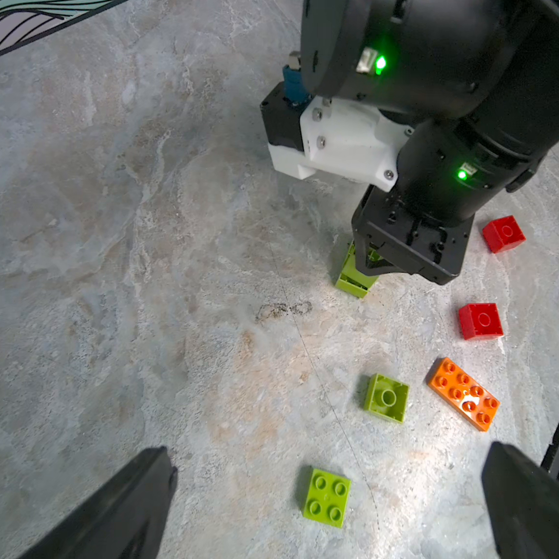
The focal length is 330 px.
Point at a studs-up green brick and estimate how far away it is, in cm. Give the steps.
Pixel: (327, 496)
Edges: (308, 493), (347, 503)
Apparent size = √((347 − 308)² + (503 − 493)²) = 40 px
Actual size ≈ 3.3 cm
Depth = focal length × actual size / apparent size = 330 × 3.3 / 40 = 27.2 cm
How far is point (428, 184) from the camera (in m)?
0.191
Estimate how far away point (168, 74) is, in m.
0.407
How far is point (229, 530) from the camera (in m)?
0.255
